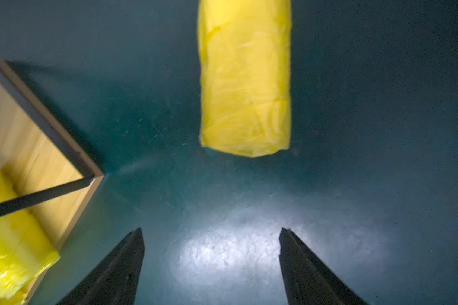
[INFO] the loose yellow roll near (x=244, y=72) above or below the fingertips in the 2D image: above
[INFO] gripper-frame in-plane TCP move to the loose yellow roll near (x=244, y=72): right: 2.1 centimetres, then up: 7.3 centimetres
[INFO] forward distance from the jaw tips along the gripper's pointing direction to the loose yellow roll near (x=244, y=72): 4.4 centimetres
